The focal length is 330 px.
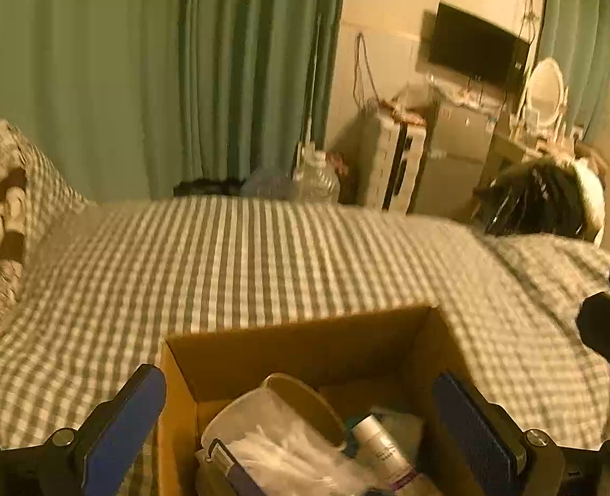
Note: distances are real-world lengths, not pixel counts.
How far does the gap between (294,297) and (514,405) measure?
29.7 cm

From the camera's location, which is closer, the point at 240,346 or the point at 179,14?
the point at 240,346

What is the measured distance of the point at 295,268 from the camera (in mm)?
427

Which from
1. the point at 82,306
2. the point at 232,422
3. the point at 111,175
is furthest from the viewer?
the point at 111,175

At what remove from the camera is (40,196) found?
1.206 feet

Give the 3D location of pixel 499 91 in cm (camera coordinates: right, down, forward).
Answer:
(133.5, -111.1, 179.6)

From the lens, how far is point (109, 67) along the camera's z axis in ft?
3.003

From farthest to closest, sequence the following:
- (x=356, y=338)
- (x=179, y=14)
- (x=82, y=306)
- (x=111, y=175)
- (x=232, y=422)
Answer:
(x=179, y=14), (x=111, y=175), (x=82, y=306), (x=356, y=338), (x=232, y=422)

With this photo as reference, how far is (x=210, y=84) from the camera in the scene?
1833mm

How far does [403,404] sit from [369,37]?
6.680ft

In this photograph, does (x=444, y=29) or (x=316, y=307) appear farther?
(x=444, y=29)

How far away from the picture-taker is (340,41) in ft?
5.618

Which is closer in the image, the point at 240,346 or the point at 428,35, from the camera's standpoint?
the point at 240,346

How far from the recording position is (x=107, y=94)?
95.7 centimetres

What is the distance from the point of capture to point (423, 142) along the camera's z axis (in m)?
1.621

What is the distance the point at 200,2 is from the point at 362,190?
1.551m

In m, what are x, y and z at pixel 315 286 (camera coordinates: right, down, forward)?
(0.013, 0.048, 0.405)

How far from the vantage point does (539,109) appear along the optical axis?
175.5 cm

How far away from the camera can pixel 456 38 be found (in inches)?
62.91

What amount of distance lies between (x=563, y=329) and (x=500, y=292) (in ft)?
0.431

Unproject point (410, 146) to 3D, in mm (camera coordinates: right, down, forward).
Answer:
(560, -547, 1628)

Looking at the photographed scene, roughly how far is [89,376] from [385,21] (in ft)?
7.110

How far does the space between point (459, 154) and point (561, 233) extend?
82.3 cm
